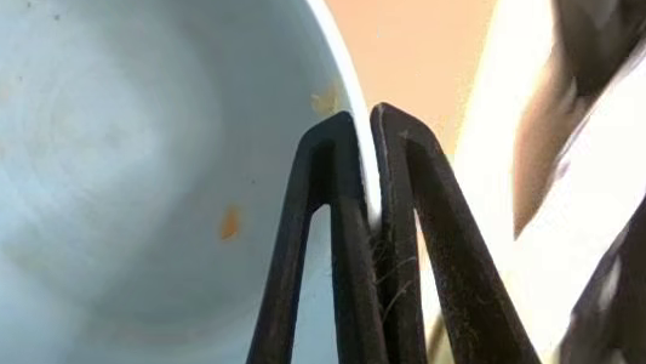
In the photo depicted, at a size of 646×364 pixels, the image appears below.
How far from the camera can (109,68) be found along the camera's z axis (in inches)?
6.88

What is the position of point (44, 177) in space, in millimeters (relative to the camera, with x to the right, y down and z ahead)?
(-67, -1, 185)

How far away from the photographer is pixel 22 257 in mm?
186

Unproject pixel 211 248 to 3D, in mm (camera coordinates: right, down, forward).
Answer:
(-25, 15, 177)

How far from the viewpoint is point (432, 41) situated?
490 mm

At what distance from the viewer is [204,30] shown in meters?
0.162

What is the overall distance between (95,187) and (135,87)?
2.7 cm

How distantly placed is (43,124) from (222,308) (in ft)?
0.197

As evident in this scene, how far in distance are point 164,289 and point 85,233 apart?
0.024 metres

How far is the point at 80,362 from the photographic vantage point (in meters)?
0.181

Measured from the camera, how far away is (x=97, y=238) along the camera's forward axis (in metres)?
0.187

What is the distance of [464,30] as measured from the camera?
485mm

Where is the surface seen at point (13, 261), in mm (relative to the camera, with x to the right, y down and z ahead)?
(-74, 19, 185)

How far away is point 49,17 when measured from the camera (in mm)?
171

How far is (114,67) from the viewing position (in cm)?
17.4
